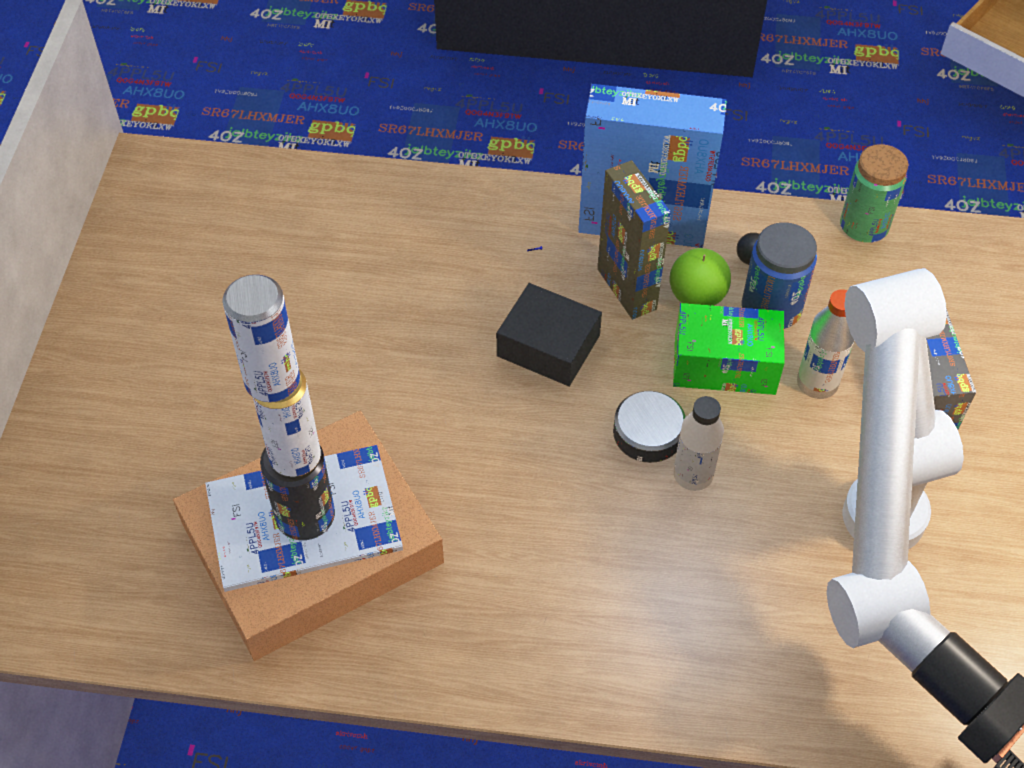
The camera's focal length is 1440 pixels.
<question>Does the spot at pixel (296, 681) lie beyond 3.4 ft of the camera?</question>
<answer>Yes.</answer>
<question>For this image, determine the depth of the can near (648, 426).</question>
<answer>Around 5.5 ft.</answer>
<question>Distance of the box near (729, 349) from the lens?</question>
<answer>Around 5.6 ft.</answer>
<question>Give me the depth of the bottle near (826, 350).</question>
<answer>Around 5.5 ft.</answer>
<question>Between the box near (729, 349) and the spot at pixel (183, 765), what's the distance?</question>
<answer>Around 3.8 ft.</answer>
<question>distance the spot at pixel (189, 525) and the can near (648, 426)</question>
<answer>Around 1.8 ft.</answer>
